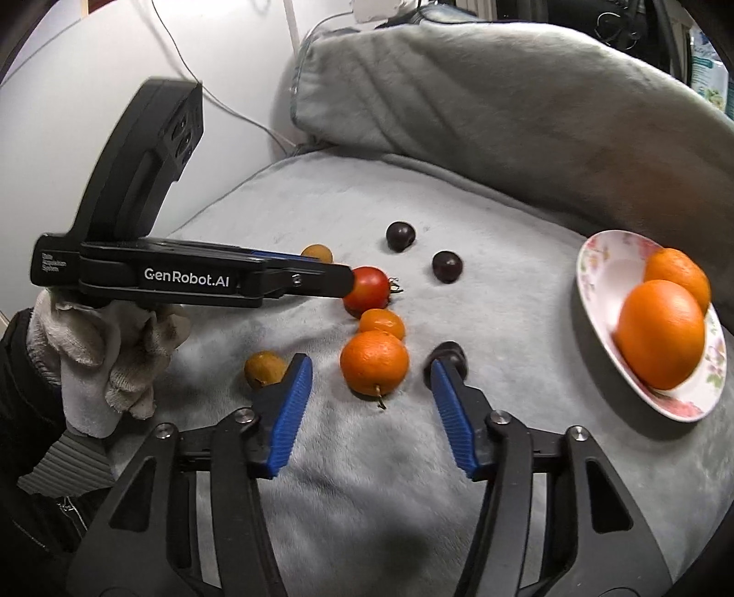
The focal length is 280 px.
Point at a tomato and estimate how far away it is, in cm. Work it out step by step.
Pixel: (370, 291)
Endpoints: (359, 317), (377, 268)
Size in pixels = √((377 - 359)² + (317 - 268)²) = 52 px
Actual size ≈ 3.5 cm
Depth = focal length × actual size / size in pixels = 280 × 3.5 / 52 = 18.8 cm
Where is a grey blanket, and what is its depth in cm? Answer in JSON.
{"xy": [370, 510], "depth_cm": 10.5}
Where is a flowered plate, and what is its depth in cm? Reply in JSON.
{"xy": [610, 266], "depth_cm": 17.0}
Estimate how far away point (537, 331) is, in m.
0.16
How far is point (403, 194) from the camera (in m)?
0.29
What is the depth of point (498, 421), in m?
0.07
